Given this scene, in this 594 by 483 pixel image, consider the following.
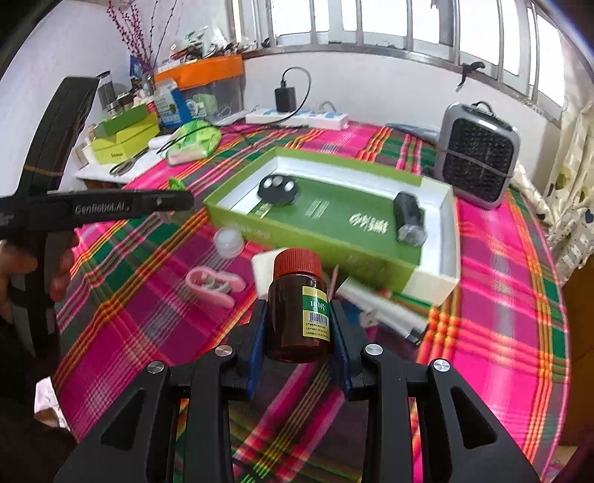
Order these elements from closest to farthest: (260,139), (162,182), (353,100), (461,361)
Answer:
(461,361), (162,182), (260,139), (353,100)

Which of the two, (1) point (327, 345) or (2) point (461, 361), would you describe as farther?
(2) point (461, 361)

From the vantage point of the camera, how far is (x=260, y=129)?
0.48m

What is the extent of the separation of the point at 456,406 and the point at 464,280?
165 millimetres

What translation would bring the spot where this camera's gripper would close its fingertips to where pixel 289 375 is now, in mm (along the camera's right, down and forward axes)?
(-5, 46, 6)

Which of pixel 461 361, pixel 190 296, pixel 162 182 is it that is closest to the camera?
pixel 461 361

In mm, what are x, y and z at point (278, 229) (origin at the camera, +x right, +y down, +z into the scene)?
(-14, -17, 185)

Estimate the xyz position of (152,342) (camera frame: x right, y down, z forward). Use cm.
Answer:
(-11.9, 7.7, 15.1)

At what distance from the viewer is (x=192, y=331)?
0.520ft

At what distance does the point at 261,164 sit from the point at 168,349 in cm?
24.0

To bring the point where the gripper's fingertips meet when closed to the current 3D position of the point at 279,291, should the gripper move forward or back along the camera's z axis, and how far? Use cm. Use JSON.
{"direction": "back", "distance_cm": 2.5}

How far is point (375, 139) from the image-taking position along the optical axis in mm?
403

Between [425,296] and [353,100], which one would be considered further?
[353,100]

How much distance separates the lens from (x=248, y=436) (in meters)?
0.11

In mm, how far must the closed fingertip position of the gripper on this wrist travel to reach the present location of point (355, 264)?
66

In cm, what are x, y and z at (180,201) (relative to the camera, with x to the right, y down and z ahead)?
(-9.3, -3.9, 16.5)

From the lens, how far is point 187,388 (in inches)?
2.43

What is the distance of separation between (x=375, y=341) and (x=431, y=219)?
6.44 inches

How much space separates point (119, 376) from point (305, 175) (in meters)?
0.31

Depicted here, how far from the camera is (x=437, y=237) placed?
20.8 centimetres

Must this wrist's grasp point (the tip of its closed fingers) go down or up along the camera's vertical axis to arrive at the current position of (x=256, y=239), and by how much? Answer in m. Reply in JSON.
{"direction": "up", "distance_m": 0.046}

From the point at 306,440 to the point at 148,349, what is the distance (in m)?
0.14

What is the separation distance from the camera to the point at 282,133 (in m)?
0.44

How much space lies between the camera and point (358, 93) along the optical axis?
0.53 m

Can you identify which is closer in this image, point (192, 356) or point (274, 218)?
point (192, 356)

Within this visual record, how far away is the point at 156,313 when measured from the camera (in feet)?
0.56

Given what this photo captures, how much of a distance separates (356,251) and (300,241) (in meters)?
0.05
